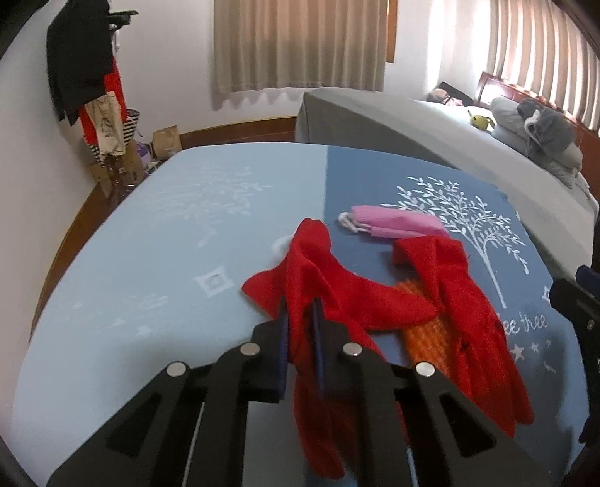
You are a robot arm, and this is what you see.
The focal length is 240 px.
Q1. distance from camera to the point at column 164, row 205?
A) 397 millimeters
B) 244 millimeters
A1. B) 244 millimeters

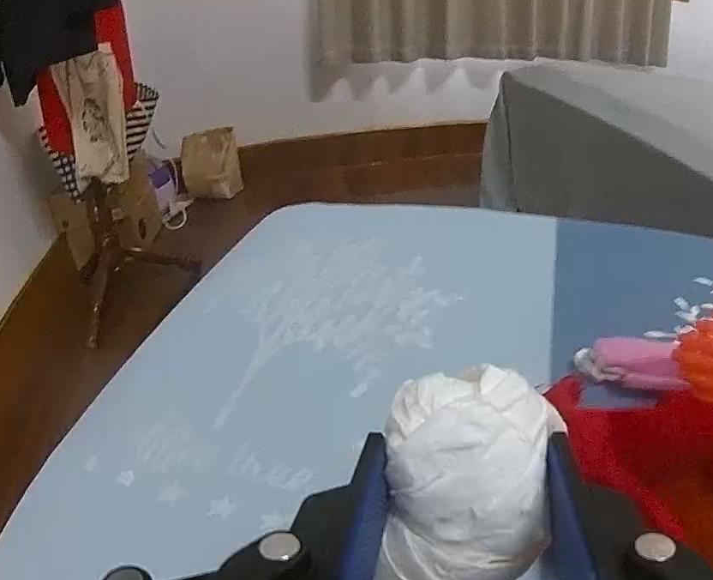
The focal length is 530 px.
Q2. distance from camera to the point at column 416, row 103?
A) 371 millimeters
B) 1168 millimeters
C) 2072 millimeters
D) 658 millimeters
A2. C) 2072 millimeters

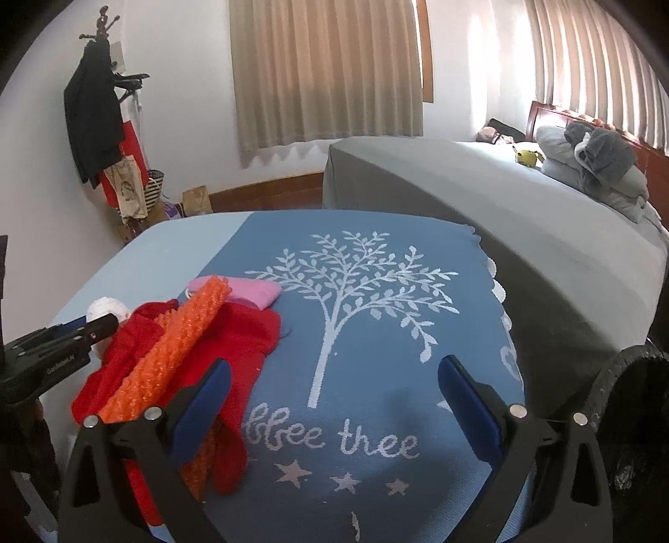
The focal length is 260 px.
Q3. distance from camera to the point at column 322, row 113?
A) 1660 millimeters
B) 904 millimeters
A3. A) 1660 millimeters

